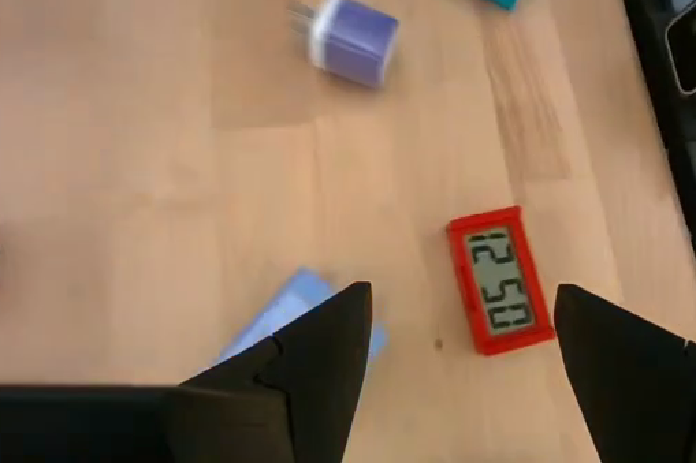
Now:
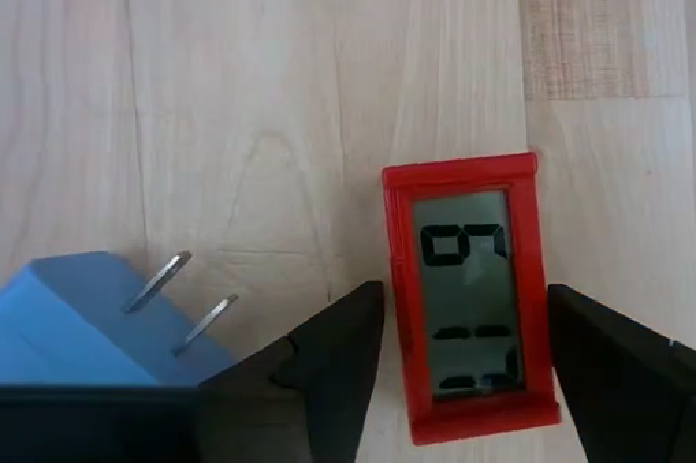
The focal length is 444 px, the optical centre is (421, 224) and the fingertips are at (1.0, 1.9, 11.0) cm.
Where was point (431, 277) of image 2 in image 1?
[479, 272]
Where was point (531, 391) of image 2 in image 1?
[538, 326]
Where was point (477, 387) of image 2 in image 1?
[511, 326]
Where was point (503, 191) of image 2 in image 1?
[507, 227]
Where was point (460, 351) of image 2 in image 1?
[500, 308]
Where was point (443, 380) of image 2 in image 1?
[494, 323]
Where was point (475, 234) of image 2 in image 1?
[496, 249]
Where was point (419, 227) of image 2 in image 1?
[469, 247]
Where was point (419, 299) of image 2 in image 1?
[475, 284]
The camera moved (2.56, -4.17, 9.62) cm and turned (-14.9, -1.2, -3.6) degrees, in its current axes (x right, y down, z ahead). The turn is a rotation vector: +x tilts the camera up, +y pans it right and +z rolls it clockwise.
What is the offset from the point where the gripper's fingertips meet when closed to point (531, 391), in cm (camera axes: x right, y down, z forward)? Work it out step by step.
Same point in image 1: (538, 326)
Lens distortion: small
Without the rotation = (538, 326) rotated by (14.9, 1.2, 3.6) degrees = (542, 216)
Parallax in y = 216 - 391 = -175 px
Pixels from centre = 216 - 224 = -8 px
Depth = (focal length * move down - pixels from centre * move ahead) / parallax = (444 * (-4.17) - (-8) * 9.62) / (-175) = (-1851.48 - (-76.96)) / (-175) = -1774.52 / (-175) = 10.1 cm
Right of the camera = (x - centre x) * depth / focal length = (531 - 421) * 10.1 / 444 = 2.5 cm
Down from the camera = (y - centre y) * depth / focal length = (391 - 224) * 10.1 / 444 = 3.8 cm
From the fingertips = (right, down, depth) - fingertips = (2.5, 3.8, 10.1) - (1.0, 1.9, 11.0) = (1.5, 1.9, -0.9) cm
Between the fingers? maybe
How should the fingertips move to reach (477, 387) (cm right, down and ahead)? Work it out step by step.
Same point in image 1: (511, 326)
Lens distortion: small
Without the rotation = (511, 326) rotated by (14.9, 1.2, 3.6) degrees = (515, 215)
Parallax in y = 215 - 387 = -172 px
Pixels from centre = 215 - 224 = -9 px
Depth = (focal length * move down - pixels from centre * move ahead) / parallax = (444 * (-4.17) - (-9) * 9.62) / (-172) = (-1851.48 - (-86.58)) / (-172) = -1764.9 / (-172) = 10.3 cm
Right of the camera = (x - centre x) * depth / focal length = (477 - 421) * 10.3 / 444 = 1.3 cm
Down from the camera = (y - centre y) * depth / focal length = (387 - 224) * 10.3 / 444 = 3.8 cm
From the fingertips = (right, down, depth) - fingertips = (1.3, 3.8, 10.3) - (1.0, 1.9, 11.0) = (0.3, 1.9, -0.7) cm
Between the fingers? maybe
